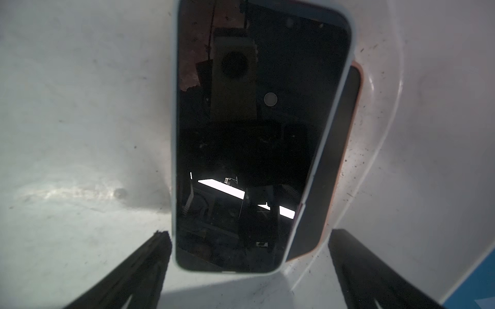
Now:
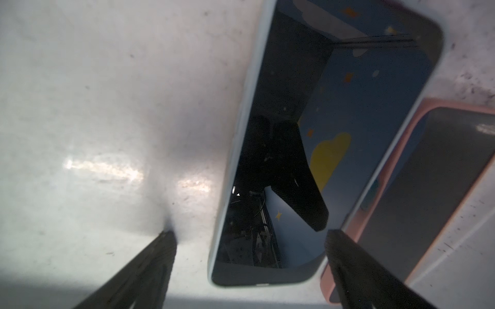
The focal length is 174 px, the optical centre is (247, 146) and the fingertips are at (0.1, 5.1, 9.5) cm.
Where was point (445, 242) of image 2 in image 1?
[347, 192]
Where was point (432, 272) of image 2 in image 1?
[342, 221]
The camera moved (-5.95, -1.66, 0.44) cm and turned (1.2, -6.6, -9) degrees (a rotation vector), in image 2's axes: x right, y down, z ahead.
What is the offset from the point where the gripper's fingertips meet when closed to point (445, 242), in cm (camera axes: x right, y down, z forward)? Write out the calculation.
Same point in image 1: (347, 192)
Lens distortion: small
With the camera's turn undone = (347, 192) rotated by (-1.2, 6.6, 9) degrees = (367, 218)
Shift in x = 367 - 445 = -78 px
Pixels from centre = 367 - 247 = 120 px
Depth = (focal length * move right - pixels from centre * move ahead) / shift = (174 * (-5.95) - 120 * 0.44) / (-78) = (-1035.3 - 52.8) / (-78) = -1088.1 / (-78) = 13.9 cm
Right of the camera ≈ 15.9 cm
Down from the camera ≈ 7.2 cm
From the fingertips = (right, down, depth) - fingertips = (15.9, 7.2, 13.9) - (0.1, 5.1, 9.5) = (15.8, 2.1, 4.4) cm
Between the fingers? no
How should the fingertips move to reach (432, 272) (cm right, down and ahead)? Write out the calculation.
Same point in image 1: (342, 221)
Lens distortion: small
With the camera's turn undone = (342, 221) rotated by (-1.2, 6.6, 9) degrees = (356, 248)
Shift in x = 356 - 432 = -76 px
Pixels from centre = 356 - 247 = 109 px
Depth = (focal length * move right - pixels from centre * move ahead) / shift = (174 * (-5.95) - 109 * 0.44) / (-76) = (-1035.3 - 47.96) / (-76) = -1083.26 / (-76) = 14.3 cm
Right of the camera ≈ 15.2 cm
Down from the camera ≈ 9.7 cm
From the fingertips = (right, down, depth) - fingertips = (15.2, 9.7, 14.3) - (0.1, 5.1, 9.5) = (15.1, 4.6, 4.8) cm
Between the fingers? no
